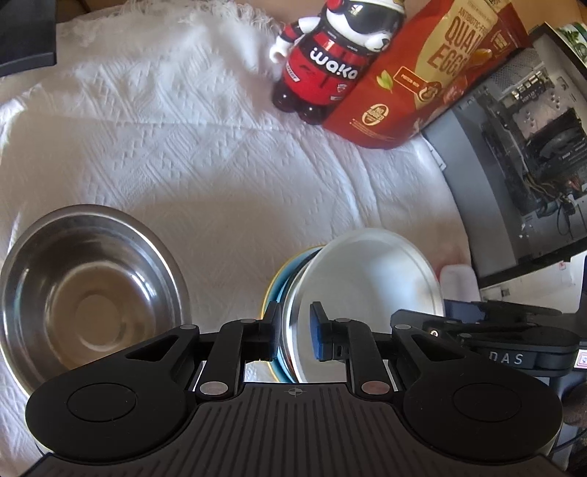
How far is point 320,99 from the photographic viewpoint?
0.34 meters

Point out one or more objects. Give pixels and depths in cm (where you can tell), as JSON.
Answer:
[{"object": "white plate", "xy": [363, 282]}, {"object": "red egg pouch", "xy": [421, 73], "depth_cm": 27.5}, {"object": "computer case", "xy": [520, 165], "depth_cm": 34.1}, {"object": "steel bowl", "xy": [87, 293], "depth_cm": 19.1}]

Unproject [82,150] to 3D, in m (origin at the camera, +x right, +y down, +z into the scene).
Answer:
(-0.233, -0.101, 0.220)

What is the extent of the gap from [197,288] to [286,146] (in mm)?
217

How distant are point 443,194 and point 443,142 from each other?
114 mm

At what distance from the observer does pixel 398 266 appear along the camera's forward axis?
0.20 m

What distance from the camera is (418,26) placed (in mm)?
213

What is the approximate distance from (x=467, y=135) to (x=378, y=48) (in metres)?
0.30

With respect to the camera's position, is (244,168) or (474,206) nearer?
(244,168)

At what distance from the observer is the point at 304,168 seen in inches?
14.07

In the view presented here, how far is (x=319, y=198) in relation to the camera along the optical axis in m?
0.35

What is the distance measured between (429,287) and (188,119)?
31.6 centimetres

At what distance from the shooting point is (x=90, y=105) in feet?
0.70

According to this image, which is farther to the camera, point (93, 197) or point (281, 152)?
point (281, 152)

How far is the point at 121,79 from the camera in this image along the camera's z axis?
0.23 m

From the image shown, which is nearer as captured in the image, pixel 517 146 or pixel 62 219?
pixel 62 219

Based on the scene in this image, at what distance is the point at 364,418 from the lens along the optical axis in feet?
0.16

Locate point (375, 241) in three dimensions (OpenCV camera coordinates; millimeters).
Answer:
(58, -1, 191)
